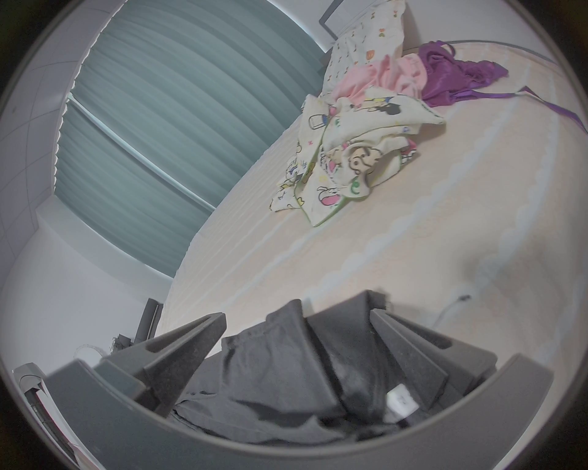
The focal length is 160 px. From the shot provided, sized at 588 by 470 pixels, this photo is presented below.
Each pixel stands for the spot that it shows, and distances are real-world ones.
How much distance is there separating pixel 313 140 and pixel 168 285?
2784 mm

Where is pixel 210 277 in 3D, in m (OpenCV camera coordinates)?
(-0.240, 0.122, 0.417)

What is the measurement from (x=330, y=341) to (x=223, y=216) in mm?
772

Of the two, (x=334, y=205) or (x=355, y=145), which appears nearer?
(x=355, y=145)

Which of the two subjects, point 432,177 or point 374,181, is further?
point 374,181

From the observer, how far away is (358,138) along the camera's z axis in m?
0.150

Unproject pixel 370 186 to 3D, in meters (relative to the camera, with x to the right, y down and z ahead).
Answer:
(0.094, -0.059, 0.179)

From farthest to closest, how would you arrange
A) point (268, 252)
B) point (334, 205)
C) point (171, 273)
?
point (171, 273) > point (268, 252) > point (334, 205)

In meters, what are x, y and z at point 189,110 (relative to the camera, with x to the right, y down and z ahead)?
(-0.869, -1.045, 0.958)

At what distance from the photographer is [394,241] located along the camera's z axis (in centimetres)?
12.7

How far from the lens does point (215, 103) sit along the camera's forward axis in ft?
3.224

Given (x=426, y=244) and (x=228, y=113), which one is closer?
(x=426, y=244)

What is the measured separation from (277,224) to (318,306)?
0.590ft

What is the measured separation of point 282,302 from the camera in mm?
180

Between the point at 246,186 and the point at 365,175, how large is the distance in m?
0.669

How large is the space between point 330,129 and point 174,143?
5.246 ft

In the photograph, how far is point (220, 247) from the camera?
0.497m

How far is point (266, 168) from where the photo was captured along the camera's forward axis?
2.158 ft

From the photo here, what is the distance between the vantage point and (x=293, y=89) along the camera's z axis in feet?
3.396

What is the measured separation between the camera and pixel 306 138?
0.777 ft

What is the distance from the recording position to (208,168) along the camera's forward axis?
1304 millimetres

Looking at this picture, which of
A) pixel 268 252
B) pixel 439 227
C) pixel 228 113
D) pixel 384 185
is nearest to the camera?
pixel 439 227

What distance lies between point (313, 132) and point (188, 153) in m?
1.493
